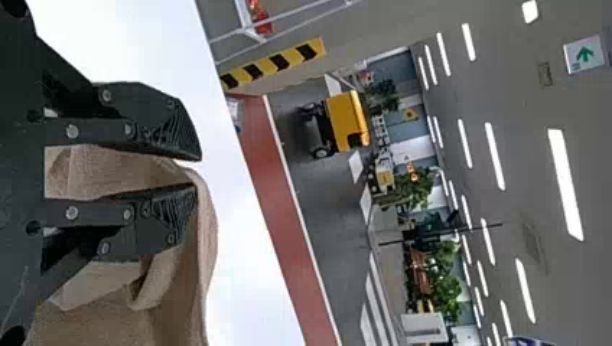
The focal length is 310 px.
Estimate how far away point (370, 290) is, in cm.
541.6
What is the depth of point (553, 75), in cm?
310.3
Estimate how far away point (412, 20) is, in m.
1.82
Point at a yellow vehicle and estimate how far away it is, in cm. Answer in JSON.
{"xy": [338, 113], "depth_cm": 396.8}
